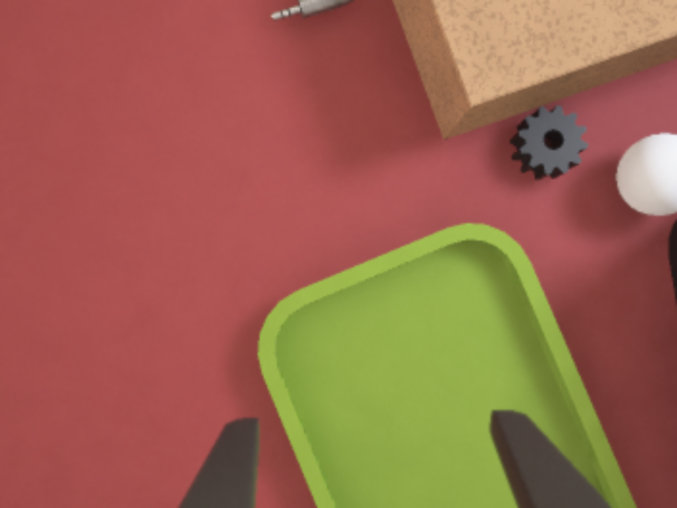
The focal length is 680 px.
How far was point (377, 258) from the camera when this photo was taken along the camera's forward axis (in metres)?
0.310

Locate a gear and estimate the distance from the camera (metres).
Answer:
[556, 135], 0.325 metres

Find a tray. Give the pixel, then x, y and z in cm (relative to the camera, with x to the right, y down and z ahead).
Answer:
(416, 435), at (3.6, 8.5, 31.5)

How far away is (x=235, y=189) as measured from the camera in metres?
0.324

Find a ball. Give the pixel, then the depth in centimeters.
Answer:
(662,174), 29.9 centimeters

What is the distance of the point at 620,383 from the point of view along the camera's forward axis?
325mm

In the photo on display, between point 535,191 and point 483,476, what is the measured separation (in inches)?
5.39

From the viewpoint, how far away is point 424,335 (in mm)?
320

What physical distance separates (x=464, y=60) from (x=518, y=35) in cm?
2.4

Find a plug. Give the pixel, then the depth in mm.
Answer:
[322,2], 325 mm

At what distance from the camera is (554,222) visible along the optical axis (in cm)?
33.0

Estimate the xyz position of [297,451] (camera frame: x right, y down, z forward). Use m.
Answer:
(-0.019, 0.088, 0.301)

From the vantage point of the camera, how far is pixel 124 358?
315 millimetres

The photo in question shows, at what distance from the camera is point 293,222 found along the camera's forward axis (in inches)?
12.77

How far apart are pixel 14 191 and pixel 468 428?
24.1 cm

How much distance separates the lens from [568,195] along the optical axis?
0.332 m

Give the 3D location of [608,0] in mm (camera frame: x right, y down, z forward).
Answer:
(110, -103, 284)

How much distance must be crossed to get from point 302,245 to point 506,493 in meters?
0.150
